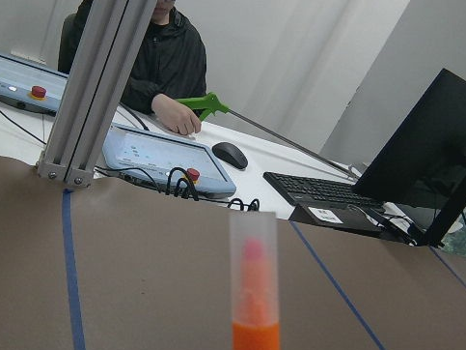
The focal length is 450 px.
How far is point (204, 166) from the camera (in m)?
1.038
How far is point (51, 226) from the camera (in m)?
0.505
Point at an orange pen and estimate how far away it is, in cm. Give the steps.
Position in the image: (254, 230)
Endpoints: (232, 311), (277, 310)
Span in pixels = √((277 − 232)² + (311 − 310)²) = 45 px
True span ≈ 1.4 cm
Distance from the camera = focal length × true span ÷ span in pixels = 450 × 1.4 ÷ 45 = 14.0 cm
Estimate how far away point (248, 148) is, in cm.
138.7
